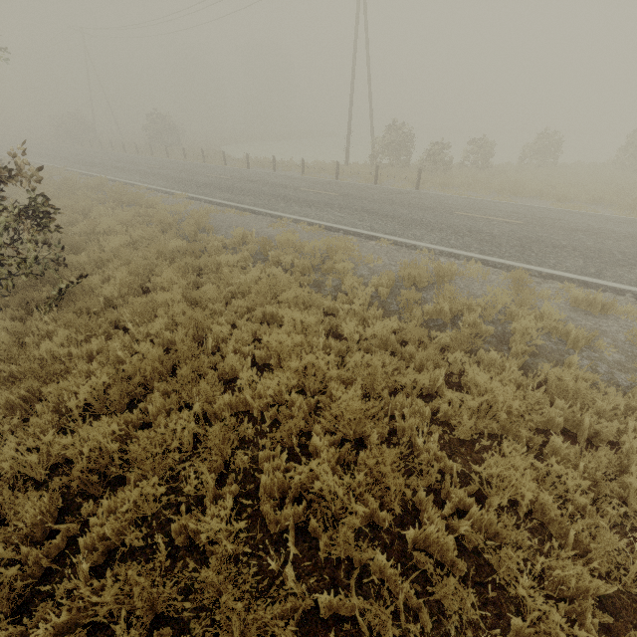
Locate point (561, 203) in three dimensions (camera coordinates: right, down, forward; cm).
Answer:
(1083, -512, 1418)

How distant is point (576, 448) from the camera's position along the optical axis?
361 cm

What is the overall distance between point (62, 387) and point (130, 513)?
2.24m

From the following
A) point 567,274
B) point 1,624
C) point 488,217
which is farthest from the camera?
point 488,217

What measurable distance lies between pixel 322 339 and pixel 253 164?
22.8 meters

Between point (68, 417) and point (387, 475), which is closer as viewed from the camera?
point (387, 475)

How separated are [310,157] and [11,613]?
35.0 metres

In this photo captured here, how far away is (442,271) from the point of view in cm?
702

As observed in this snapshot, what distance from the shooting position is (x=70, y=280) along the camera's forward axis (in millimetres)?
6789

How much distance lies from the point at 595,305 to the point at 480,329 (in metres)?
2.61

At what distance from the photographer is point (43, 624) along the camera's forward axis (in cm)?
242

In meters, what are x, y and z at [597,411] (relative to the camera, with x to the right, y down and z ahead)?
(3.76, 1.25, 4.29)

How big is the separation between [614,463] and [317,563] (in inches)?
135

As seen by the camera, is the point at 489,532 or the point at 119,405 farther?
the point at 119,405

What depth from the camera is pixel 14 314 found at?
6133 millimetres

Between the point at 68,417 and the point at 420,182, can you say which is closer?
the point at 68,417

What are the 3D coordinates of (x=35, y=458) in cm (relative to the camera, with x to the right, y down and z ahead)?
(-298, 147, 335)

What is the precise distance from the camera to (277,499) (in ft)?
11.5

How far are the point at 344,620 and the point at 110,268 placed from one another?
333 inches

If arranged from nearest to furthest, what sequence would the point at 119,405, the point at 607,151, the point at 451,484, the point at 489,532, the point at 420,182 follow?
the point at 489,532 < the point at 451,484 < the point at 119,405 < the point at 420,182 < the point at 607,151

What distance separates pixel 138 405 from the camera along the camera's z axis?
4.64 m

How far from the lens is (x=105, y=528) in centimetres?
301

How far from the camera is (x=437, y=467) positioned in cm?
346
